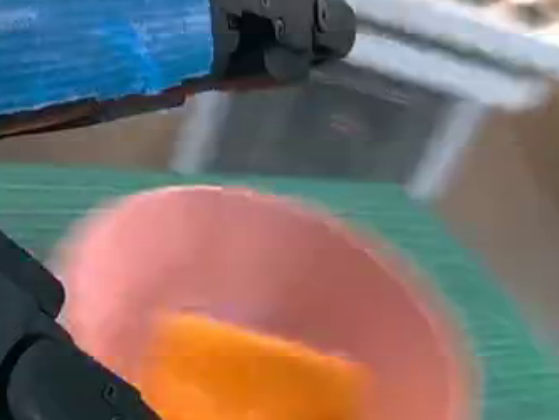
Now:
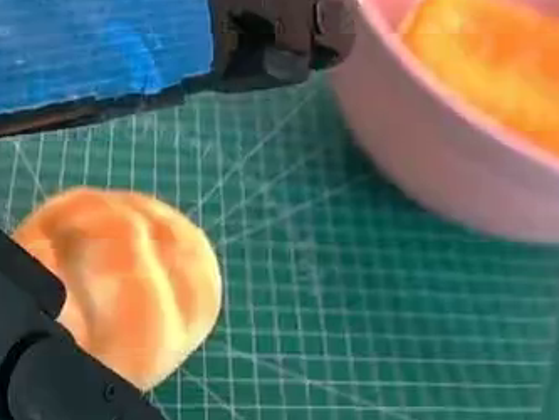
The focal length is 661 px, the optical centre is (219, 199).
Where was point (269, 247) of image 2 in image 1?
out of view
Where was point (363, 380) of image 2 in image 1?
out of view
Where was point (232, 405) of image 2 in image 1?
out of view
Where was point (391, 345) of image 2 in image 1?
out of view
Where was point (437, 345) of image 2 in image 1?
out of view
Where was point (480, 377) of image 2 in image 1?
out of view
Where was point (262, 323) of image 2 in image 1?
out of view
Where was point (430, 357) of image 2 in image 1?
out of view
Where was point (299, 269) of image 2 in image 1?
out of view
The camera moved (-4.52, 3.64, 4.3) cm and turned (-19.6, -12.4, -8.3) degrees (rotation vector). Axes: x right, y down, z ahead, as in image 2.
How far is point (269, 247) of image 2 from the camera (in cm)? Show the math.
In image 1: out of view, so can't triangulate
Estimated depth ≈ 26.9 cm
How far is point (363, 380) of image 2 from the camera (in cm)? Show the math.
In image 1: out of view, so can't triangulate
Estimated depth ≈ 24.7 cm
